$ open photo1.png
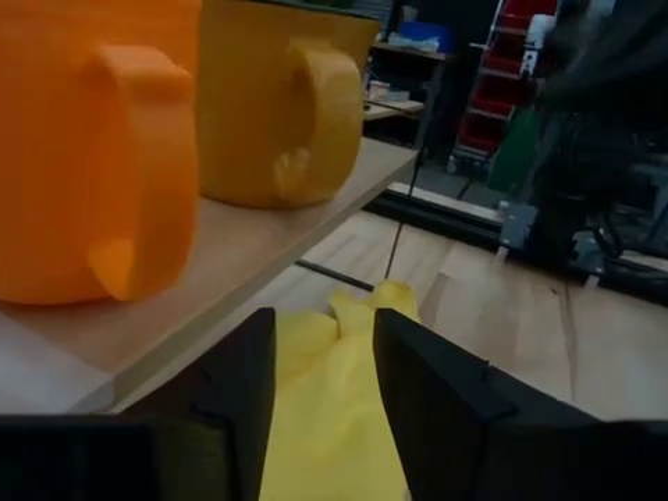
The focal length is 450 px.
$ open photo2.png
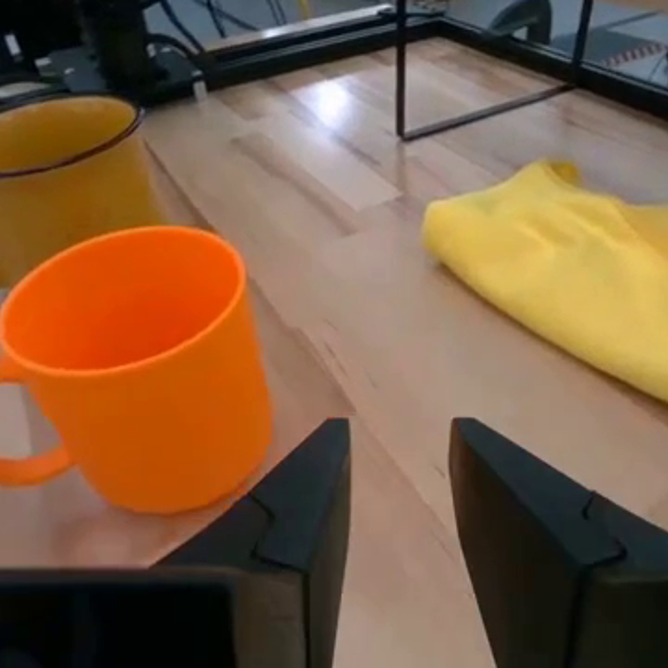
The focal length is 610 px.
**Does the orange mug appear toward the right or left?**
Left.

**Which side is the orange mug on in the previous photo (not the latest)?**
Left.

